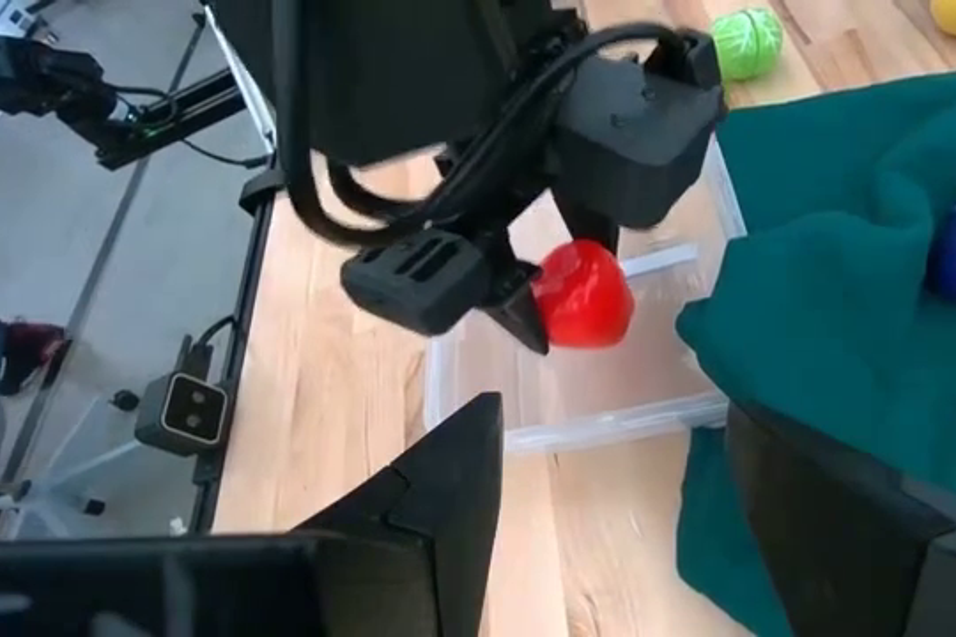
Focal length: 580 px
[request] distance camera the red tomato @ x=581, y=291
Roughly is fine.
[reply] around 29 centimetres
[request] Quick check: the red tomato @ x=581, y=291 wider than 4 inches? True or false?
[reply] false
